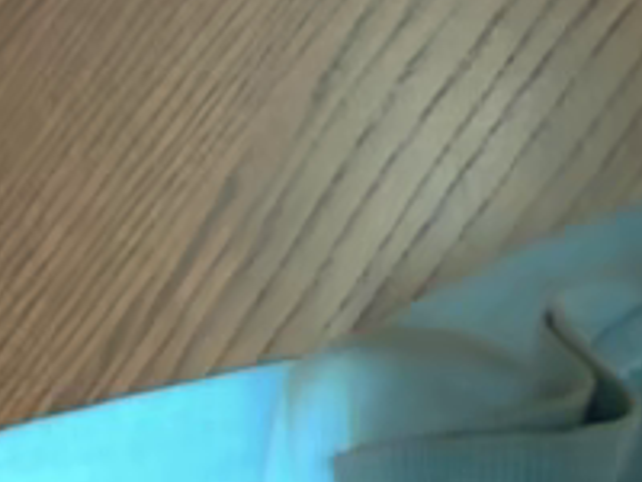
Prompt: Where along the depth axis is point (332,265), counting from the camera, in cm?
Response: 32.1

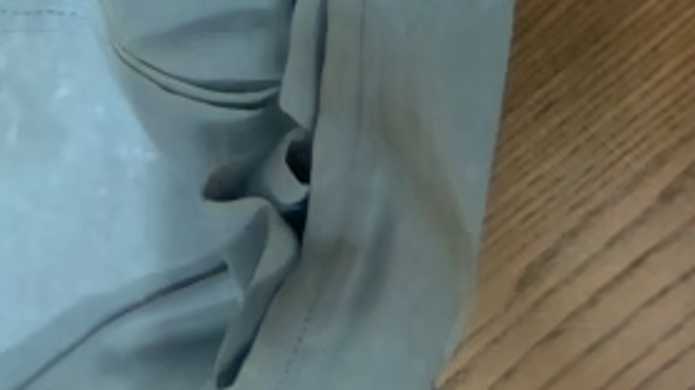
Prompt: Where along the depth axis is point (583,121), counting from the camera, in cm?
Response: 22.4

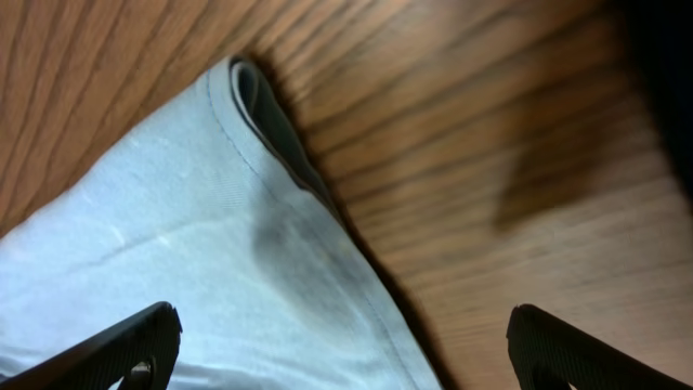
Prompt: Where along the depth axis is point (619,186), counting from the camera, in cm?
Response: 9.2

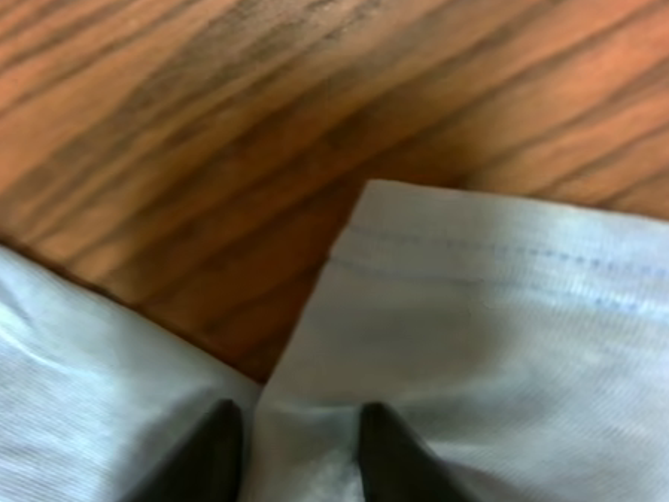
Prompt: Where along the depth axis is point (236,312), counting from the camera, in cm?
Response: 10.2

